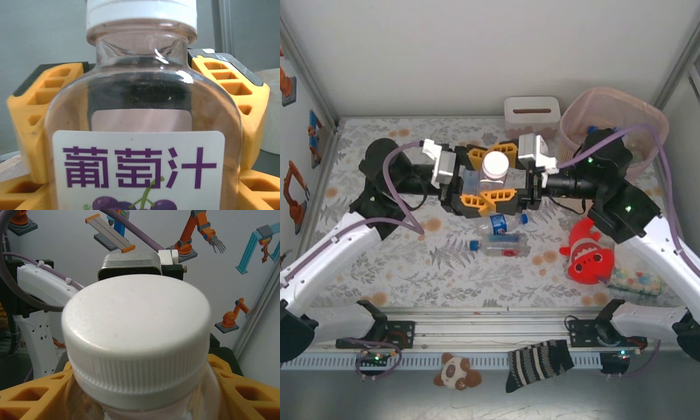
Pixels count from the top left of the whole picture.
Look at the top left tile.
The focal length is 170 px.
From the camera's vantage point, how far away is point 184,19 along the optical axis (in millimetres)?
66

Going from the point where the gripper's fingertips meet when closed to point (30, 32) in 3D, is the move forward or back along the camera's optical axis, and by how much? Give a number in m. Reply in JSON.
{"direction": "forward", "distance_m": 0.550}

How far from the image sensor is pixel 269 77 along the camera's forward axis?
77.0 centimetres

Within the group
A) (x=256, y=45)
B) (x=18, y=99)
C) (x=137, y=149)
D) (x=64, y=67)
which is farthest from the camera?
(x=256, y=45)

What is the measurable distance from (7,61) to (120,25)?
2.595ft

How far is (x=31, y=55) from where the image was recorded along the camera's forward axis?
667mm

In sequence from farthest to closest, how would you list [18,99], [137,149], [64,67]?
1. [64,67]
2. [18,99]
3. [137,149]

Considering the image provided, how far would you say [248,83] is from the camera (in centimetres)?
7.8

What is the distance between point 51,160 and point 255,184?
0.261ft

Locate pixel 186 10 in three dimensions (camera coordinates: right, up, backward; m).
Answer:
(0.019, 0.036, -0.066)

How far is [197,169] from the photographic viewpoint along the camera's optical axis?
0.052 metres

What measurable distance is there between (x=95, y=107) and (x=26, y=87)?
52 millimetres

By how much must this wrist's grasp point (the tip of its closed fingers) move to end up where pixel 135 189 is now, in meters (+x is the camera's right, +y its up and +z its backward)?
(-0.003, 0.009, 0.041)

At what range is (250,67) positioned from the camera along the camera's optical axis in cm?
78.5

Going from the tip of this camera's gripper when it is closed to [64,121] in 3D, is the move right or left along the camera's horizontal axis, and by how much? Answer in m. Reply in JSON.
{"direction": "left", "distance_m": 0.026}

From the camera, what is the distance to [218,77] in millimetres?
88

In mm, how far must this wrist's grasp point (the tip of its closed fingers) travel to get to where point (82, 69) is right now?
68

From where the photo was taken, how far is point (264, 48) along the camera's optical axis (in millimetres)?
766

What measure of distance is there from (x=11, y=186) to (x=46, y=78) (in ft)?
0.167

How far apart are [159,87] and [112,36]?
0.030 metres

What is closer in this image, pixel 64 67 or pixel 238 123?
pixel 238 123

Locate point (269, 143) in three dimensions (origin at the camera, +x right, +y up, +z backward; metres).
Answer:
(0.476, -0.140, -0.618)

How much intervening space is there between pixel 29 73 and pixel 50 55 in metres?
0.115

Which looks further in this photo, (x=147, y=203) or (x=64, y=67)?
(x=64, y=67)

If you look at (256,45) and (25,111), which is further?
(256,45)

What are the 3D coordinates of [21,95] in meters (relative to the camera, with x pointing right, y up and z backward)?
(-0.053, 0.004, -0.077)

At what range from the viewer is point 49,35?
25.77 inches
